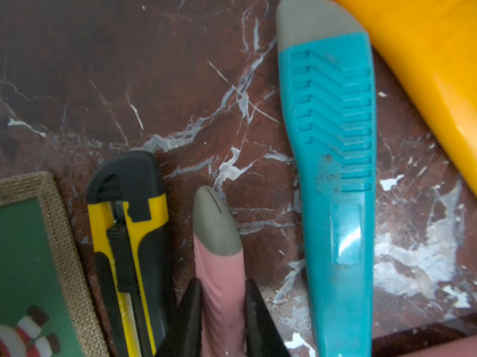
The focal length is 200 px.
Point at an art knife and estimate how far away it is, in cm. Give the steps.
Position in the image: (217, 263)
Edges: (195, 273), (244, 269)
Size in pixels = sqrt((244 - 195)^2 + (273 - 269)^2) = 49 px
Actual size ≈ 2.2 cm
Distance from the camera = focal length * actual size / size in pixels = 200 * 2.2 / 49 = 9.0 cm
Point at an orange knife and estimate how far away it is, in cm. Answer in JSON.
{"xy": [450, 92], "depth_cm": 7.2}
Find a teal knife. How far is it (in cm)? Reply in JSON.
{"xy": [333, 154], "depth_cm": 7.9}
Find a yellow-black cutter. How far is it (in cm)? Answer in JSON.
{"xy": [128, 234], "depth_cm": 9.6}
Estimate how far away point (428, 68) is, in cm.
7.2
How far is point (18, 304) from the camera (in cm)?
10.9
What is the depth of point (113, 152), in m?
0.111
